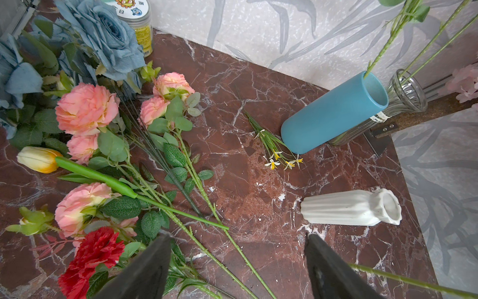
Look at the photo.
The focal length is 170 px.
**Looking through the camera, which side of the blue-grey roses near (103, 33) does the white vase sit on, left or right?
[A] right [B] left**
A

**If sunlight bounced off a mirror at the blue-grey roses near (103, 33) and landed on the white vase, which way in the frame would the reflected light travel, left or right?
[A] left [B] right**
B

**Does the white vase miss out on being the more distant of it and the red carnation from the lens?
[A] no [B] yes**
A

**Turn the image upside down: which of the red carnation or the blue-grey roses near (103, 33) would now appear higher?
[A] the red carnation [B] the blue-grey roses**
A

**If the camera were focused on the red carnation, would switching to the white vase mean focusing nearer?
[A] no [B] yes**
A

